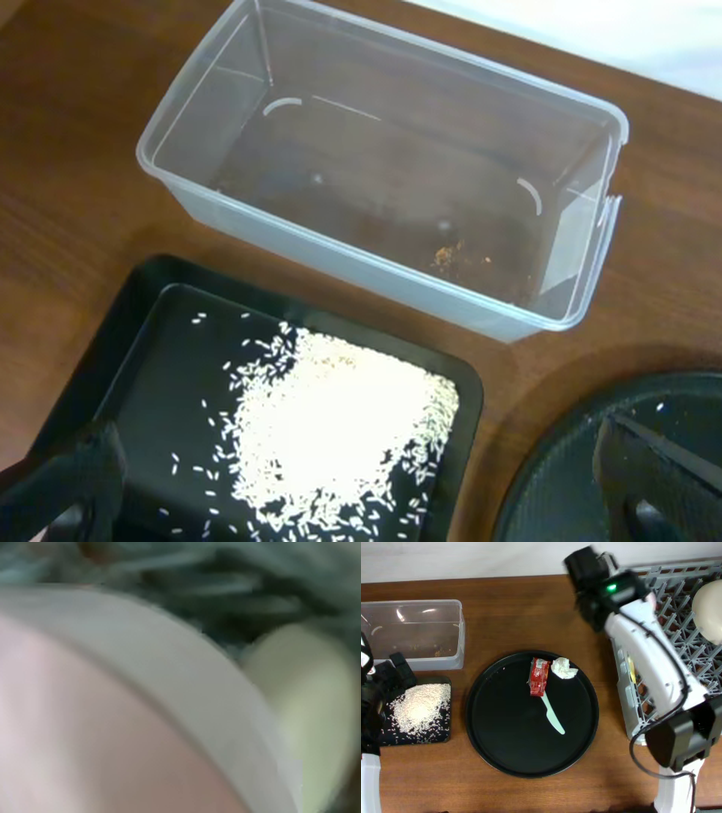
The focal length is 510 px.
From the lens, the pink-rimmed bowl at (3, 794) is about 15.4 cm away.
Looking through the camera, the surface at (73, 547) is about 36.5 cm away.
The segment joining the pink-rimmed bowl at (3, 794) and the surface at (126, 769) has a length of 3.6 cm.
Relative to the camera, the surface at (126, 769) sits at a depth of 14.5 cm.
